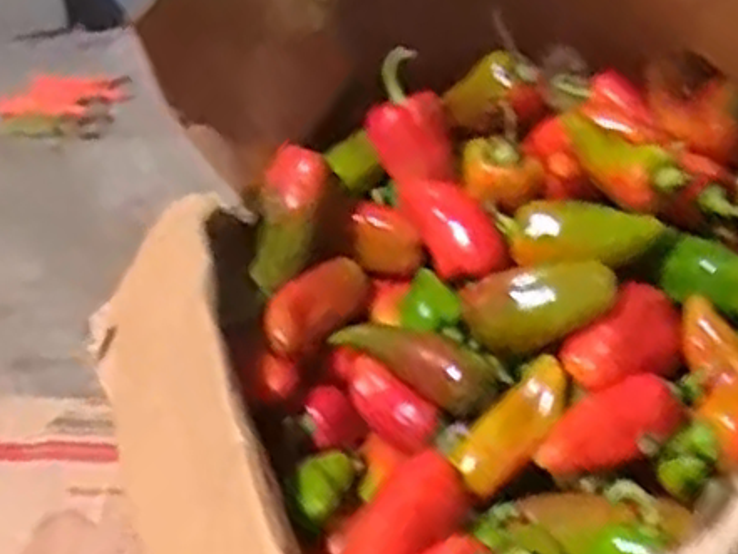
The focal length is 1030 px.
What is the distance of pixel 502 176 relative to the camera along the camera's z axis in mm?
555

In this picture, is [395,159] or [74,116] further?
[74,116]

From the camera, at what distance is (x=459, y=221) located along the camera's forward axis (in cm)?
54.1

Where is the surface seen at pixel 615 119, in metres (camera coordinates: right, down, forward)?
(0.138, -0.088, 0.579)

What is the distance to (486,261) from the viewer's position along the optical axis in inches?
20.77

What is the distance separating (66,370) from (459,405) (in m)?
0.47

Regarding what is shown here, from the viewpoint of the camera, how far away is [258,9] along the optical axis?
20.98 inches

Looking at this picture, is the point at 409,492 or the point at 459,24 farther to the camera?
the point at 459,24

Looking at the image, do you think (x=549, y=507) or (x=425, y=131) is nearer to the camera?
(x=549, y=507)

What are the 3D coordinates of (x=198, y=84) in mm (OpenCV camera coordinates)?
(-90, -101, 537)

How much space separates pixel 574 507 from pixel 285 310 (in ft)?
0.55

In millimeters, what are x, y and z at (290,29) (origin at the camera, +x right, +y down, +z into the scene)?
(-42, -134, 552)

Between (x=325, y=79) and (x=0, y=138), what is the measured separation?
27.93 inches

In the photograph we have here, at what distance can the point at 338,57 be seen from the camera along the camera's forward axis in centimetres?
57.8

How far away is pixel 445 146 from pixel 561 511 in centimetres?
21.9

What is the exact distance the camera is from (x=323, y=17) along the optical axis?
56.1cm

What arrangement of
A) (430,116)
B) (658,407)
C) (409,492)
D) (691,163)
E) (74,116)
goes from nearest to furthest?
(409,492) < (658,407) < (691,163) < (430,116) < (74,116)

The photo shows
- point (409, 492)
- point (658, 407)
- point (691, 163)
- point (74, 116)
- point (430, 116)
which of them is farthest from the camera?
point (74, 116)

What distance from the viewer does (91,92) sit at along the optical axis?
1241 millimetres

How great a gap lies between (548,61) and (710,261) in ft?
0.60

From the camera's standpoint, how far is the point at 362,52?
58.5 centimetres

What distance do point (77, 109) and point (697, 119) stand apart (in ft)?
2.83

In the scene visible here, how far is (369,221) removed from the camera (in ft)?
1.87
